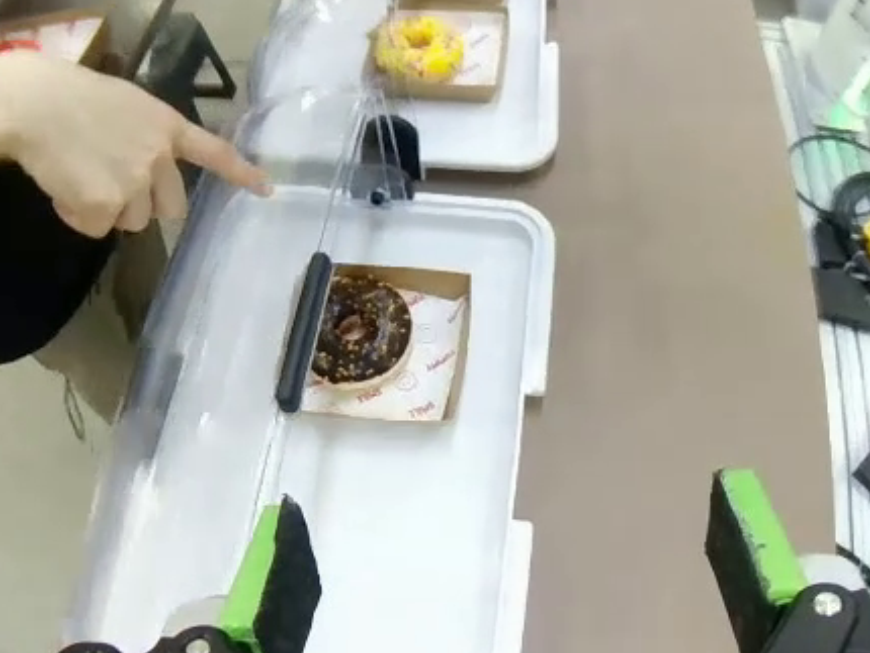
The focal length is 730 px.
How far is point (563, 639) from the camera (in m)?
0.478
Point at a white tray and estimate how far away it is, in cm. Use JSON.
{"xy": [409, 504], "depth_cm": 52.4}
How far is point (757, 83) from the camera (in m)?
0.753
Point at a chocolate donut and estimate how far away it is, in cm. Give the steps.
Position in the image: (363, 338)
Edge pixels: (352, 387), (378, 281)
Span in pixels = sqrt((378 - 352)**2 + (387 - 281)**2) = 109 px
Physical span ~ 8.9 cm
Distance = focal length * physical span / span in pixels = 730 * 8.9 / 109 = 59.6 cm
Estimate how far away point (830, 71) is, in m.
0.904
